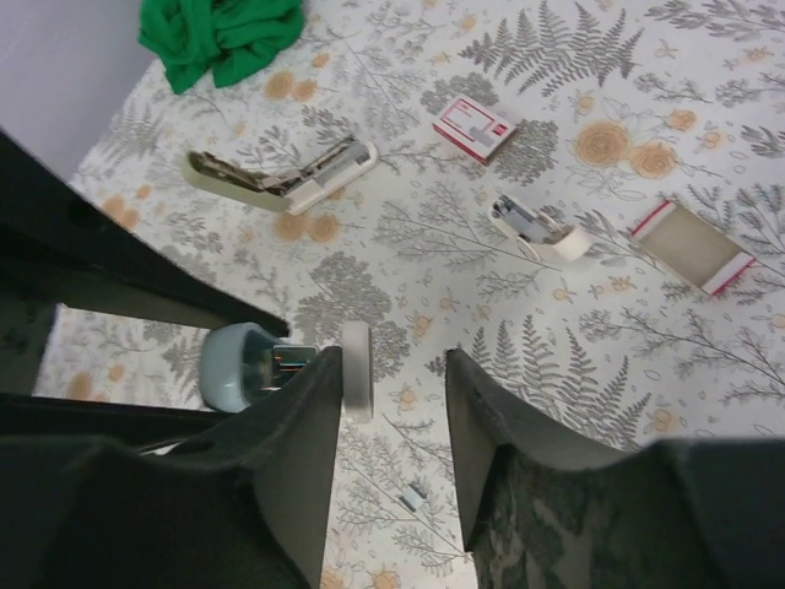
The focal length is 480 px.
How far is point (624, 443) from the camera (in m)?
0.313
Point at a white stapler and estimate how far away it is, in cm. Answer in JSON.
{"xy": [562, 246], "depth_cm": 29.9}
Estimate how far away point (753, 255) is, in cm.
31.6
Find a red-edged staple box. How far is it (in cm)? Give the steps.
Location: (467, 123)
Endpoints: (459, 146), (485, 109)
Span in the image = √((485 − 459)² + (146 − 109)²) = 45 px
True span ≈ 4.0 cm
Depth = focal length × true span / span in the image = 480 × 4.0 / 45 = 42.7 cm
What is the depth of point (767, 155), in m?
0.330
